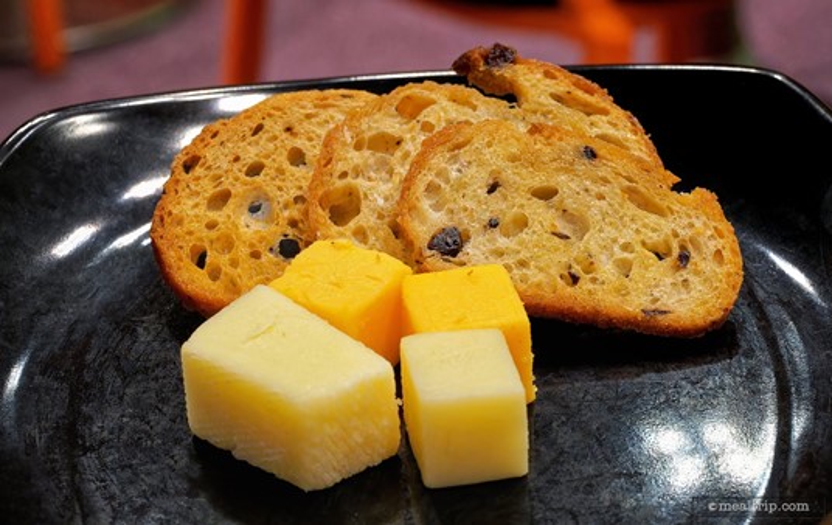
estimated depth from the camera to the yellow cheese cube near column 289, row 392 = 29.2cm
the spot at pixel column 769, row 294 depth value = 34.4cm
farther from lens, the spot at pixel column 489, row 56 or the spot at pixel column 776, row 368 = the spot at pixel column 489, row 56
